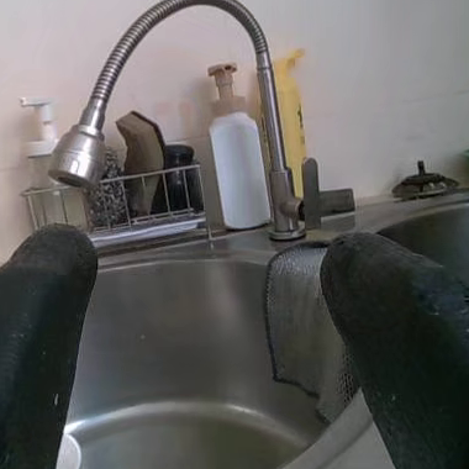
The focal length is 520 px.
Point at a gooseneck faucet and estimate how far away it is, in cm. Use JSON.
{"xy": [78, 158], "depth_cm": 37.2}
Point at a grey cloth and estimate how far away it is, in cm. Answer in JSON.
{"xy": [311, 359], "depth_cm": 41.9}
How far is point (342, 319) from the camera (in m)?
0.097
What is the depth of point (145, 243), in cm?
56.0
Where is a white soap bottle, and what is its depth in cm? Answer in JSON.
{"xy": [233, 133], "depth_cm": 57.5}
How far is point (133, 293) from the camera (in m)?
0.524
